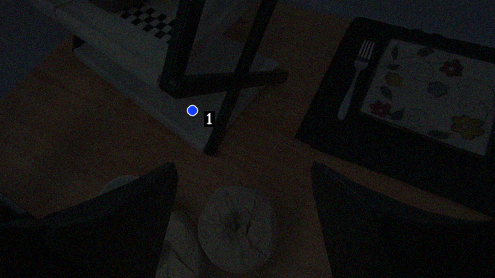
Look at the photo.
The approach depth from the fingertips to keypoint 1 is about 28.1 cm.
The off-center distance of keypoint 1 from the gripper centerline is 10.5 cm to the left.
